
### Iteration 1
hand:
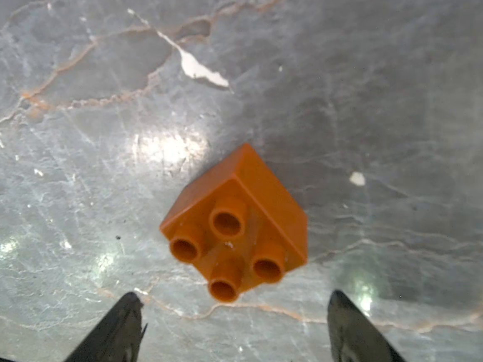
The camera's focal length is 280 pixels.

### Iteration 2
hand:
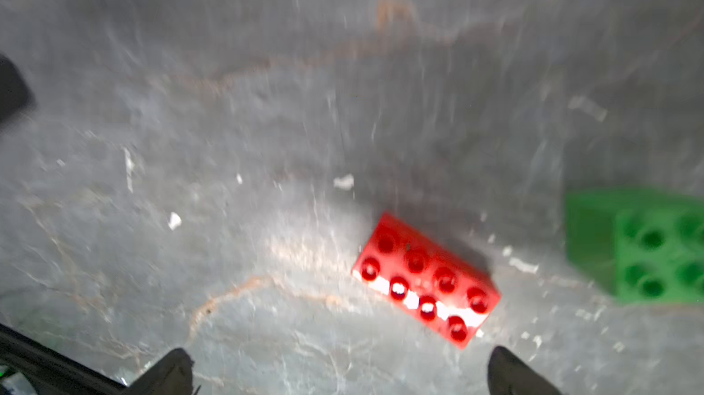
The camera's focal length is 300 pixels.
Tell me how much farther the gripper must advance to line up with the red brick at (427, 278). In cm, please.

4.8

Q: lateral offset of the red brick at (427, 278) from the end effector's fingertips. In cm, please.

right: 4.0

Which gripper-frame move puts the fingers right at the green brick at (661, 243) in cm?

right: 11.2, up: 2.5, forward: 2.5

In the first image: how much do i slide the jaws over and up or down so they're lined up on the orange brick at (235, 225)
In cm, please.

left: 0.0, up: 3.7

